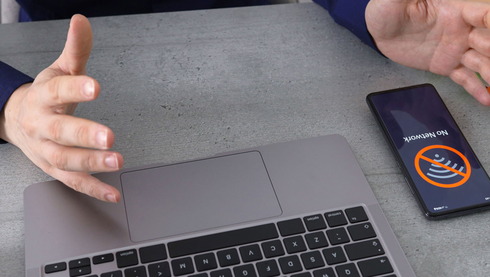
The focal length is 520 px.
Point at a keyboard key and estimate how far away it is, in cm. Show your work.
Location: (222, 240)
Edge pixels: (168, 250), (276, 230)
Apparent size = sqrt((276 - 168)**2 + (250 - 230)**2) = 110 px
Physical size ~ 9.2 cm
Distance from the camera = focal length * physical size / apparent size = 520 * 9.2 / 110 = 43.5 cm
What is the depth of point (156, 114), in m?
0.543
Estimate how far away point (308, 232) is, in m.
0.446
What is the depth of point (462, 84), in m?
0.578
